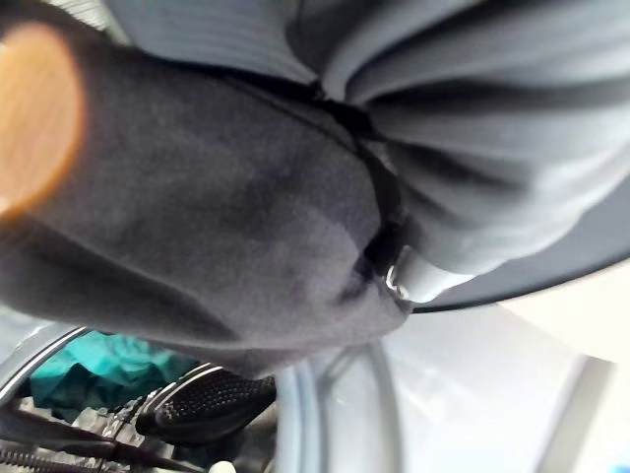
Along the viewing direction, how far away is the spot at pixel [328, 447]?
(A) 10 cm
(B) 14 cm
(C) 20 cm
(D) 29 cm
C
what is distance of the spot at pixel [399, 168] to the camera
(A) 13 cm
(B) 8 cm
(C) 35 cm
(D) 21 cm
B
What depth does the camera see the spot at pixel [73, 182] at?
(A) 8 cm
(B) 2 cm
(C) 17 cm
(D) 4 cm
A
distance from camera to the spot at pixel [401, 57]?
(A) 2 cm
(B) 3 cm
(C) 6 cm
C
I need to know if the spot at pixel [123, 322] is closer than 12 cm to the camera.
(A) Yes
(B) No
A
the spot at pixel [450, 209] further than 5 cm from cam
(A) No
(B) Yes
B
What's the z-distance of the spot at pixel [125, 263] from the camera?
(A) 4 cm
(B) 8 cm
B
